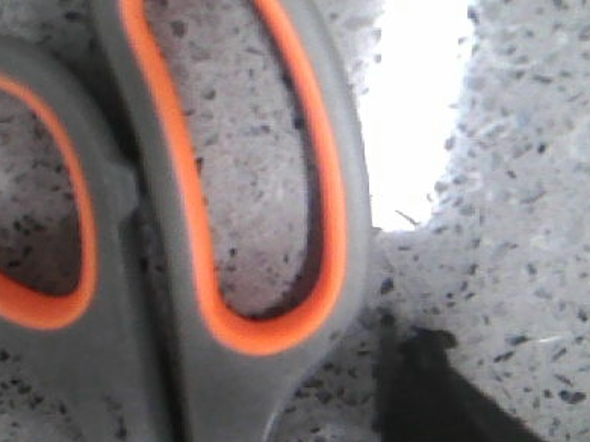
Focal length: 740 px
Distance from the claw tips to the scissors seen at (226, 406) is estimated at 0.006 m.
